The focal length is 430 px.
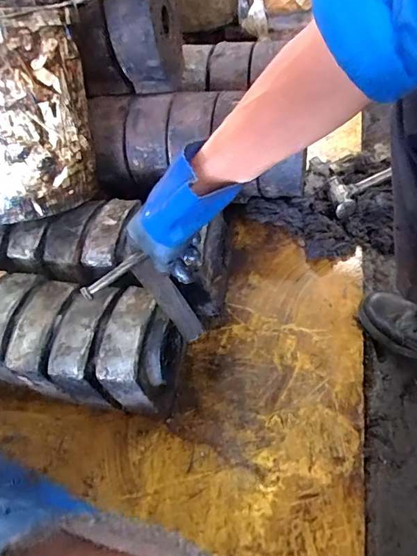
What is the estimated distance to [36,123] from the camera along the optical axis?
691mm

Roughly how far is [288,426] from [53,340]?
1.237 ft

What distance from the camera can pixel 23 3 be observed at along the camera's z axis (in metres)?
0.614

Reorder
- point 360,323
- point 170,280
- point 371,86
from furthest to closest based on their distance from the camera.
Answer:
1. point 360,323
2. point 170,280
3. point 371,86

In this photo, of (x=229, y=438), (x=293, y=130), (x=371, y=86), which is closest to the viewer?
(x=371, y=86)

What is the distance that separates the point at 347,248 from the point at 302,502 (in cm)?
47.3

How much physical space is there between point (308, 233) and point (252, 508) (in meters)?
0.516

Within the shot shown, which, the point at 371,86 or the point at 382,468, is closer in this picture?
the point at 371,86

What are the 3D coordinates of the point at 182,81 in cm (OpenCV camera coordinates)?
(-5.5, -44.7, 99.0)

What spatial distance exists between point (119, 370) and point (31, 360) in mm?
135

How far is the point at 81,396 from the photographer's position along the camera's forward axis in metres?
0.673

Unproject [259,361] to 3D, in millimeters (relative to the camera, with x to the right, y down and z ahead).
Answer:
(90, 145, 744)

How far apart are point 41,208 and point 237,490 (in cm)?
54.6

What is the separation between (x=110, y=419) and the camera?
733 millimetres

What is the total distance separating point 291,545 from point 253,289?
43.1cm

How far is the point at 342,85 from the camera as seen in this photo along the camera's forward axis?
1.245 feet

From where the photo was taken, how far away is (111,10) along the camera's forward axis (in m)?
0.779

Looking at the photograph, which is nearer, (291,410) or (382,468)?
(382,468)

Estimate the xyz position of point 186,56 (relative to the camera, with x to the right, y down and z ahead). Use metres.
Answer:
(-0.046, -0.503, 0.991)

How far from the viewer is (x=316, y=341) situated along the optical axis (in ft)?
2.454

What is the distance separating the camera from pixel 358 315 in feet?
2.484

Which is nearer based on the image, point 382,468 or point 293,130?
point 293,130

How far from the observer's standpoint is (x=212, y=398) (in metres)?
0.721
